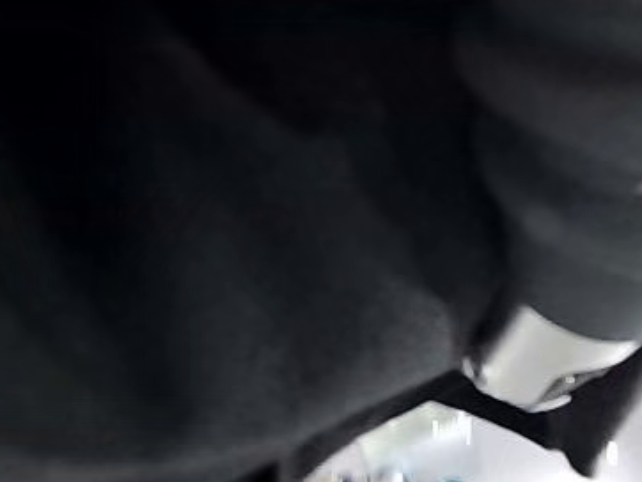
What's nearer the camera in this picture, the surface at x=566, y=36 or the surface at x=318, y=406?
surface at x=566, y=36
Where along the depth axis is the surface at x=424, y=273, counting from the camera, in centimetres?
10.0
I want to know how far the surface at x=55, y=335 is from the camera. Give it in centimetres.
8.8
